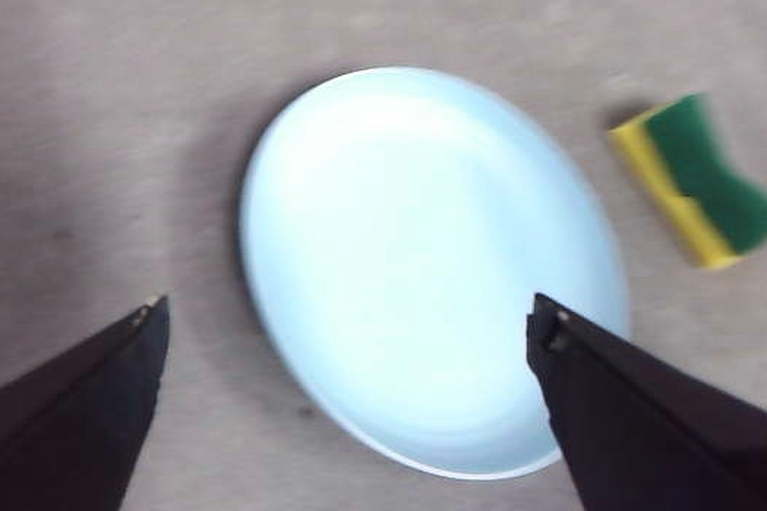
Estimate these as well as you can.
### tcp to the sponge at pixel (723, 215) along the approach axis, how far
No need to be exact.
26 centimeters.

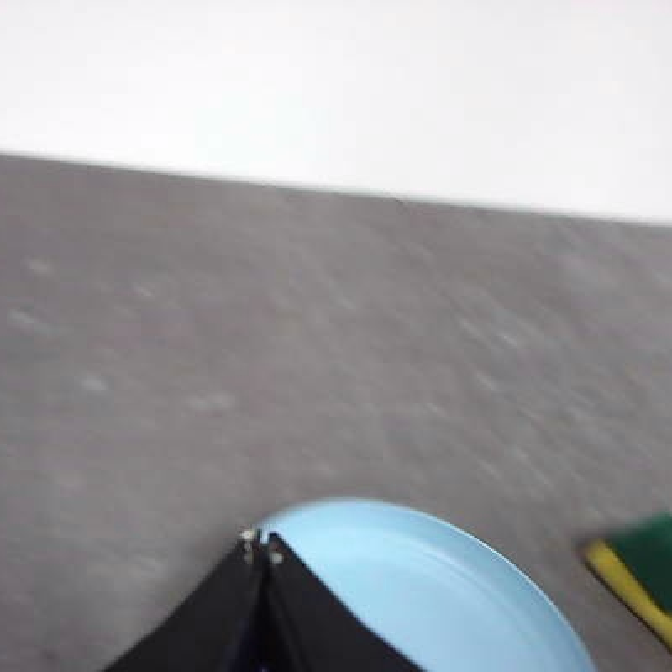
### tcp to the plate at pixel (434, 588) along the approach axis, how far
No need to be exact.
26 centimeters.

